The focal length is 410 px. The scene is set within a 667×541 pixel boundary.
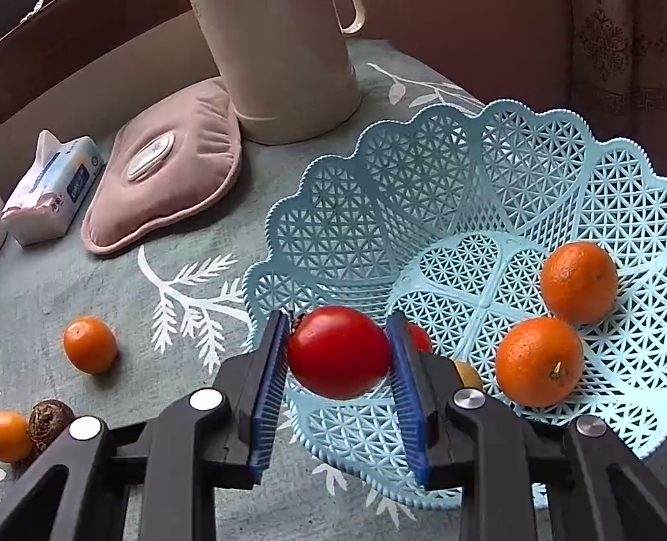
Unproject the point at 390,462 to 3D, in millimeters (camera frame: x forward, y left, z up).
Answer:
(133, -20, -69)

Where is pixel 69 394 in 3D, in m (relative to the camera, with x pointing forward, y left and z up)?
(0.237, 0.187, -0.095)

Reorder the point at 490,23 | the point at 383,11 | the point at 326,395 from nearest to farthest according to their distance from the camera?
1. the point at 326,395
2. the point at 383,11
3. the point at 490,23

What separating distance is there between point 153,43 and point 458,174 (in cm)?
47.6

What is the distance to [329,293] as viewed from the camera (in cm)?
21.4

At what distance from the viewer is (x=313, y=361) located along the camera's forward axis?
10.7 centimetres

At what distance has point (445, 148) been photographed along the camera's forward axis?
0.771ft

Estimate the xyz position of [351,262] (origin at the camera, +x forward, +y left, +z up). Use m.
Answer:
(0.228, -0.010, 0.004)

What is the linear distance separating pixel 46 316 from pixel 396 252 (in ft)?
0.97

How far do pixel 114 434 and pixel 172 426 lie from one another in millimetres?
16

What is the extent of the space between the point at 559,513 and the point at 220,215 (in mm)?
290

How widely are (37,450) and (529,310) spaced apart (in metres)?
0.31

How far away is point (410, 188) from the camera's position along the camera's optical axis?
241 millimetres

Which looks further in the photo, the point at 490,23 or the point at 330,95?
the point at 490,23

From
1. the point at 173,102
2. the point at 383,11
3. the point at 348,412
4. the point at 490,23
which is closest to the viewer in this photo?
the point at 348,412

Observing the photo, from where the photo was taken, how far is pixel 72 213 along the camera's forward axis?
0.38 meters

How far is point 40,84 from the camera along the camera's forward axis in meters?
0.43

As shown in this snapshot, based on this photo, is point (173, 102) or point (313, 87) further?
point (173, 102)

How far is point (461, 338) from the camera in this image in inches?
7.68

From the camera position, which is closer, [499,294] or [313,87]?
[499,294]

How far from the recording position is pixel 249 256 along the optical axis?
27.0 centimetres

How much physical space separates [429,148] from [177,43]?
441mm

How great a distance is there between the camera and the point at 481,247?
0.737 feet
